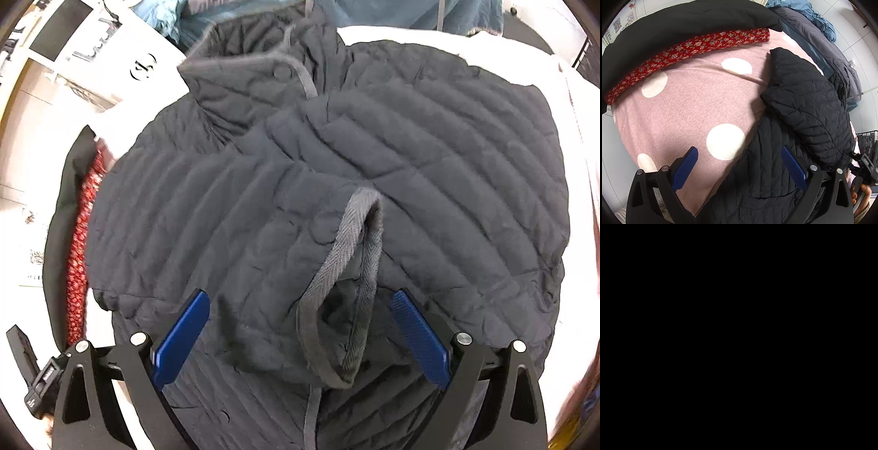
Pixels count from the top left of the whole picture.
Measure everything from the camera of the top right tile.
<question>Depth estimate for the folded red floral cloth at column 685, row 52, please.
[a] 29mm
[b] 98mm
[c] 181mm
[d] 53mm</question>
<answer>c</answer>
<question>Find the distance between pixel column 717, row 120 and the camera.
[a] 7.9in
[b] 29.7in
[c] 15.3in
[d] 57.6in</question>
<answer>a</answer>
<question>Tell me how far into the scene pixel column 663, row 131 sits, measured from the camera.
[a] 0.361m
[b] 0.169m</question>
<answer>b</answer>
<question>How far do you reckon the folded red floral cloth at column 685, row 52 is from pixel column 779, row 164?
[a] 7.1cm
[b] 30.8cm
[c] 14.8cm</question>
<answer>b</answer>
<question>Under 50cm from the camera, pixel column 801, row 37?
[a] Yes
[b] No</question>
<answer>b</answer>
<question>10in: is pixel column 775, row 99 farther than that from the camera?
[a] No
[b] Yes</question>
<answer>a</answer>
